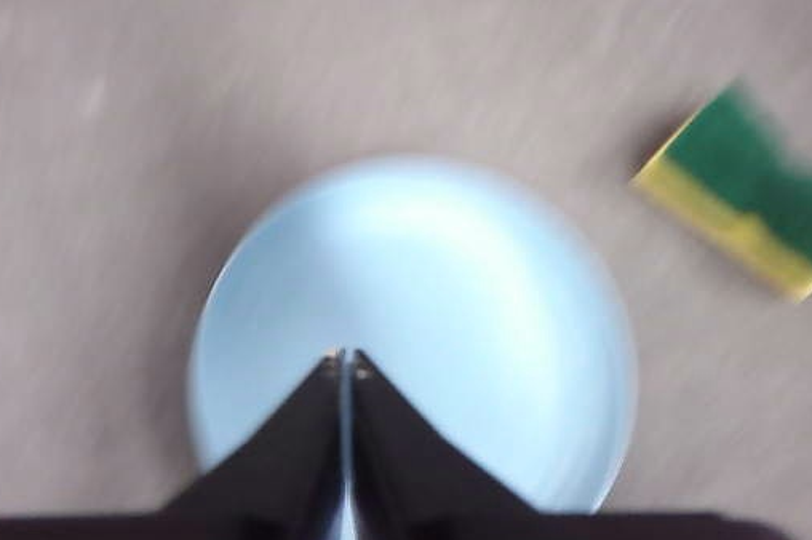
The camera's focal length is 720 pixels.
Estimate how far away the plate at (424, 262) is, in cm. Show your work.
Actual size ≈ 20.9 cm
Edges: (207, 299), (631, 352)
Size in the image = √((631 - 207)² + (352 - 299)²) = 427 px
Distance = focal length · actual size / size in the image = 720 · 20.9 / 427 = 35.2 cm
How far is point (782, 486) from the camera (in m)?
0.339
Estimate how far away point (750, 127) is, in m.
0.410
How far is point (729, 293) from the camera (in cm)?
38.2
